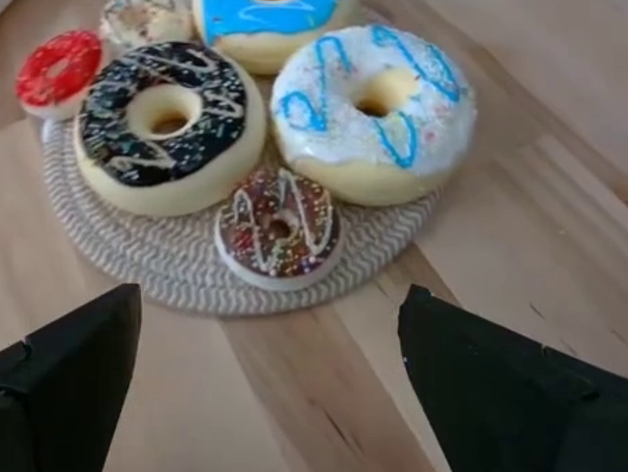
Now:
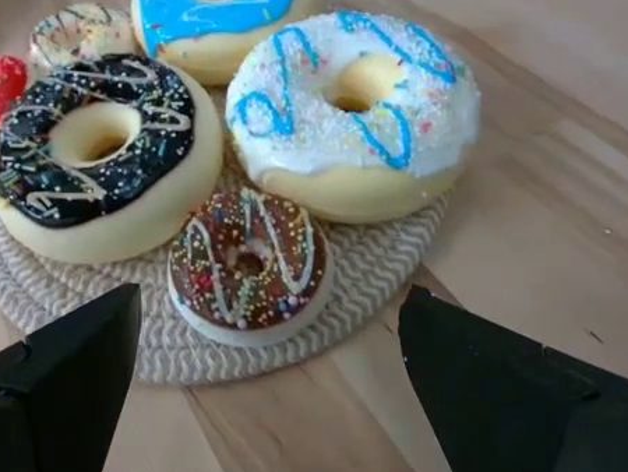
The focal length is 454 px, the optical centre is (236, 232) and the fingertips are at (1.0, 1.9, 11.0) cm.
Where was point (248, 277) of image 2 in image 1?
[279, 239]
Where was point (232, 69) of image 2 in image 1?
[278, 64]
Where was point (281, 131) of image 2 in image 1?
[316, 128]
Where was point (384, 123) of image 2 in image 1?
[397, 129]
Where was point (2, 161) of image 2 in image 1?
[89, 127]
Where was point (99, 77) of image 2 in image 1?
[168, 63]
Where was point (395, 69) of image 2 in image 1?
[412, 83]
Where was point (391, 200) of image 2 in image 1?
[395, 191]
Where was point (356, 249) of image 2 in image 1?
[363, 225]
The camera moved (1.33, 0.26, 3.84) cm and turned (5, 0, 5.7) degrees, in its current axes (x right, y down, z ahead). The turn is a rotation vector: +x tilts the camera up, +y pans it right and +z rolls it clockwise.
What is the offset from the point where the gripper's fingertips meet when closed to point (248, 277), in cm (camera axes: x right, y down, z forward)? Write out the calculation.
Same point in image 1: (279, 239)
Lens distortion: small
With the camera's turn undone = (279, 239) rotated by (-5, 0, -5.7) degrees = (282, 274)
Parallax in x = 282 - 248 = 34 px
Pixels from centre = 282 - 236 = 46 px
Depth = (focal length × move right - pixels from centre × move ahead) / parallax = (454 × 1.33 - 46 × 3.84) / 34 = (603.82 - 176.64) / 34 = 427.18 / 34 = 12.6 cm
Right of the camera = (x - centre x) × depth / focal length = (248 - 236) × 12.6 / 454 = 0.3 cm
Down from the camera = (y - centre y) × depth / focal length = (277 - 232) × 12.6 / 454 = 1.2 cm
From the fingertips = (right, down, depth) - fingertips = (0.3, 1.2, 12.6) - (1.0, 1.9, 11.0) = (-0.7, -0.7, 1.6) cm
Would closing now pinch that exact spot? no
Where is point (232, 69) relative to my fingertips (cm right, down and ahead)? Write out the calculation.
Same point in image 1: (278, 64)
Lens distortion: small
With the camera's turn undone = (278, 64) rotated by (-5, 0, -5.7) degrees = (262, 104)
Parallax in y = 104 - 69 = 35 px
Pixels from centre = 104 - 232 = -128 px
Depth = (focal length × move down - pixels from centre × move ahead) / parallax = (454 × 0.26 - (-128) × 3.84) / 35 = (118.04 - (-491.52)) / 35 = 609.56 / 35 = 17.4 cm
Right of the camera = (x - centre x) × depth / focal length = (232 - 236) × 17.4 / 454 = -0.2 cm
Down from the camera = (y - centre y) × depth / focal length = (69 - 232) × 17.4 / 454 = -6.2 cm
From the fingertips = (right, down, depth) - fingertips = (-0.2, -6.2, 17.4) - (1.0, 1.9, 11.0) = (-1.2, -8.1, 6.4) cm
Would closing now pinch that exact spot? no
